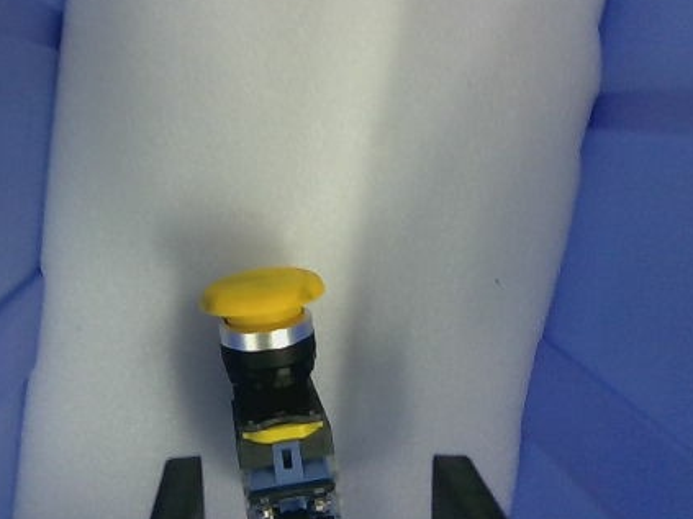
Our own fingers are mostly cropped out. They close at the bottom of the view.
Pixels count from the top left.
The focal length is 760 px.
Query: Looking down the gripper's axis, how far ahead of the tips is the blue bin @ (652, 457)? Use metres.
Result: Approximately 0.038 metres
Query: I need to know whether the white foam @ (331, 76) is less than 0.056 metres from the hand's fingertips.
Result: Nope
Query: To center the yellow button @ (262, 298) on the gripper's axis, what sideways and vertical motion is required? Use metres.
Result: Left: 0.012 metres, then up: 0.030 metres
Query: For alignment with the blue bin, is a rightward move of the end effector required?
Result: Yep
Query: how far ahead of the gripper tips is the yellow button @ (262, 298) along its axis
Use metres.
Result: Approximately 0.066 metres
